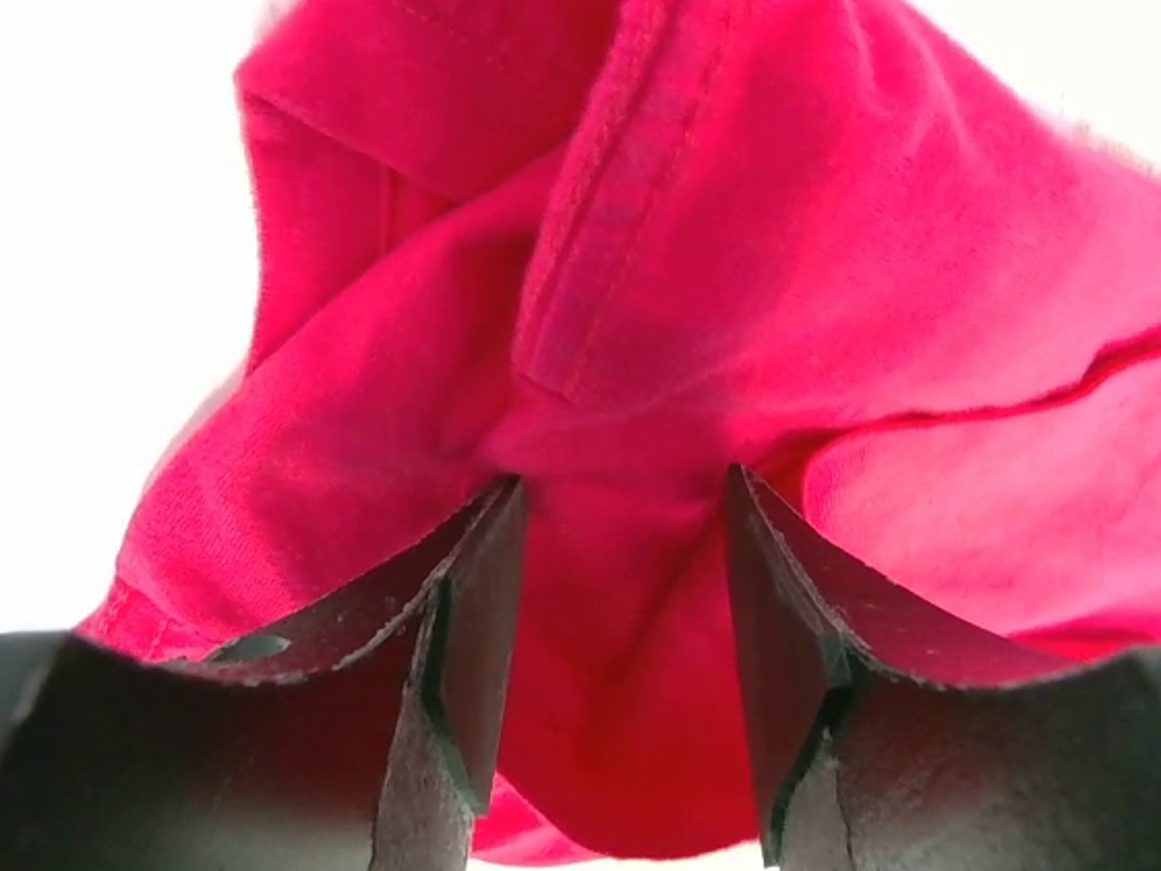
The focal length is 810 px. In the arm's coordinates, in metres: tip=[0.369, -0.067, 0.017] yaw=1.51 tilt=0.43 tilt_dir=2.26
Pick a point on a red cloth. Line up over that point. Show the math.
Red cloth: pixel (619, 224)
Spot straight below the gripper: (619, 493)
Error right in the image ≈ 0.000 m
Error up in the image ≈ 0.053 m
Image right, in the arm's axes = (cos(yaw), sin(yaw)) = (cos(1.51), sin(1.51)) = (0.061, 0.998)
Image up, in the arm's axes = (-sin(yaw), cos(yaw)) = (-0.998, 0.061)
Move = error right * image right + error up * image up = 0.000 * (0.061, 0.998) + 0.053 * (-0.998, 0.061) = (-0.053, 0.003) m
New position = tip + move = (0.369, -0.067) + (-0.053, 0.003) = (0.316, -0.064) m
Distance to move = sqrt((-0.053)^2 + 0.003^2) = 0.053 m
Lined up to begin with (within 0.02 m)? 0.053 >= 0.02, so no
